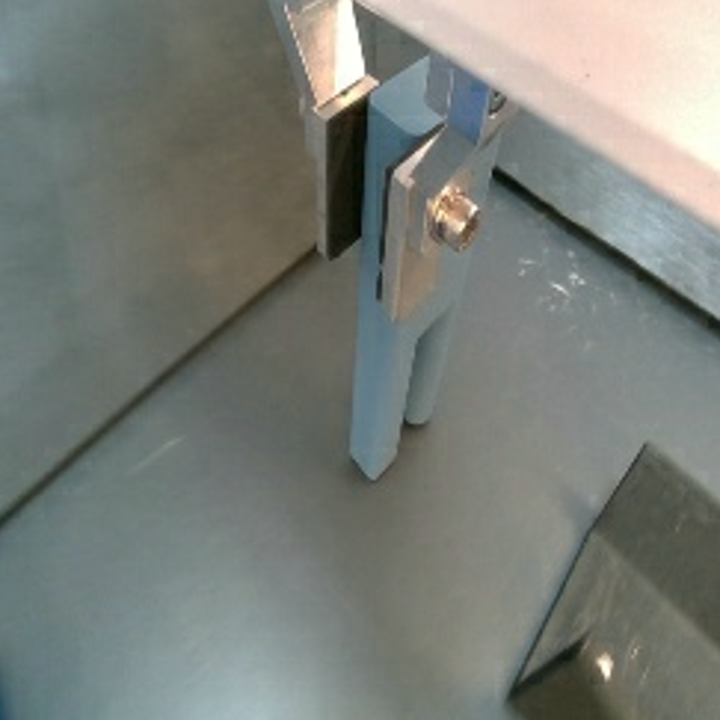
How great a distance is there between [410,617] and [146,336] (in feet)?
0.580

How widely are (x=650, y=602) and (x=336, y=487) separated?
15.1 centimetres

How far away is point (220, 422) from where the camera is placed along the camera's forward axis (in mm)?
255

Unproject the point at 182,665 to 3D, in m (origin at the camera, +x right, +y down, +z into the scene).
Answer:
(-0.078, 0.100, 0.199)

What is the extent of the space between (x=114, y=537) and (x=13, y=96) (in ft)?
0.548

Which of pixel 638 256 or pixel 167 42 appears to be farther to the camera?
pixel 638 256

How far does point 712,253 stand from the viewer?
0.294 metres

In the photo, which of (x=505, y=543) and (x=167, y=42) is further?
(x=167, y=42)

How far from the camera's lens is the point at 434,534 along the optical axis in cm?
23.2

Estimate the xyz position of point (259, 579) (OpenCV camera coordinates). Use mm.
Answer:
(-48, 78, 218)

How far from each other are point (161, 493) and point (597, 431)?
0.237 meters

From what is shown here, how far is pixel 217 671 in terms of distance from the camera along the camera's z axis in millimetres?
199

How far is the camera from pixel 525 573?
22.5 centimetres

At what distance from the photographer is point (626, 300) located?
31.0 centimetres

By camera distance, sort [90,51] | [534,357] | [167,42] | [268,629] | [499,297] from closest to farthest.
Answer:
[268,629]
[90,51]
[167,42]
[534,357]
[499,297]

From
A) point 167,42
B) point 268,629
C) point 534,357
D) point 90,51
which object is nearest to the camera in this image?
point 268,629

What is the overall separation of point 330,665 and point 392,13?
19.1 cm

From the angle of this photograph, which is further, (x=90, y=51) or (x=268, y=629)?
(x=90, y=51)

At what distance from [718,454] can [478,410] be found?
0.431 ft

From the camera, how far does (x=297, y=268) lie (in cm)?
31.1

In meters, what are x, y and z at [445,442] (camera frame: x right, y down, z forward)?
(0.047, 0.034, 0.256)

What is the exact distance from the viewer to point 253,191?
285 mm

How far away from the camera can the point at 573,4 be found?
66mm
